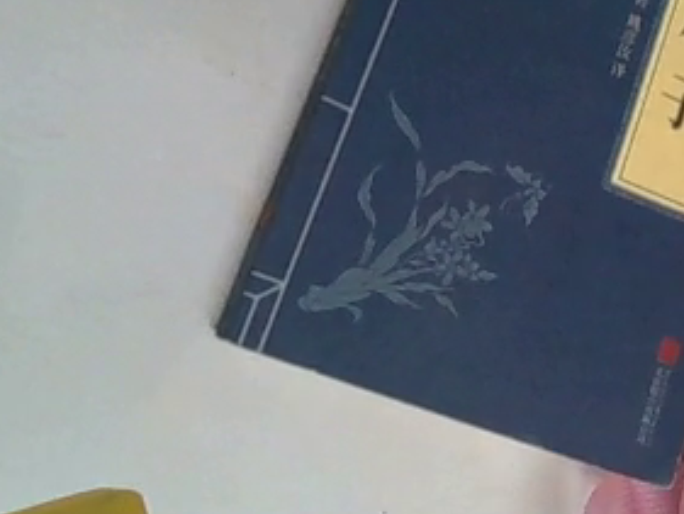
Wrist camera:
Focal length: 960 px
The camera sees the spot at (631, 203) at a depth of 10.7 in.
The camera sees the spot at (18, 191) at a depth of 9.5 in.
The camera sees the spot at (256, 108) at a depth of 10.2 in.
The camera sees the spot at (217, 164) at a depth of 10.1 in.
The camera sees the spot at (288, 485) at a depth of 10.5 in.
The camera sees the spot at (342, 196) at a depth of 10.2 in.
